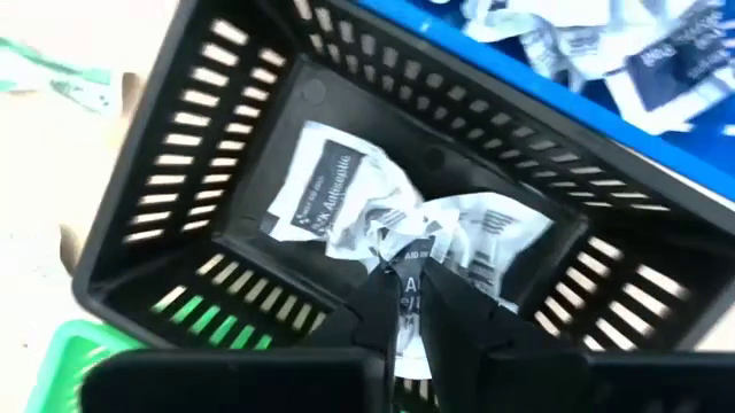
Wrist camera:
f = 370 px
How far is the spot at (714,86) located from the spot at (195,94), in cm? Round it. Number only.
Answer: 15
Quick one: the spot at (195,94) nearer the lens than the spot at (445,283)?
Answer: Nope
Let me know the depth of the spot at (395,60). Use cm. Round it. Number only.
Answer: 10
The spot at (130,141) and the spot at (354,139): which of them is farther from the lens?
Answer: spot at (354,139)
What's the depth of the spot at (649,197) in this frame, in cm? Round it. Number only.
Answer: 10
Is the spot at (714,86) less than 20 centimetres from the camera?
Answer: Yep
Estimate the distance that separates the spot at (354,139) and the spot at (395,60). Use cm. Round it. Number only.
Answer: 4
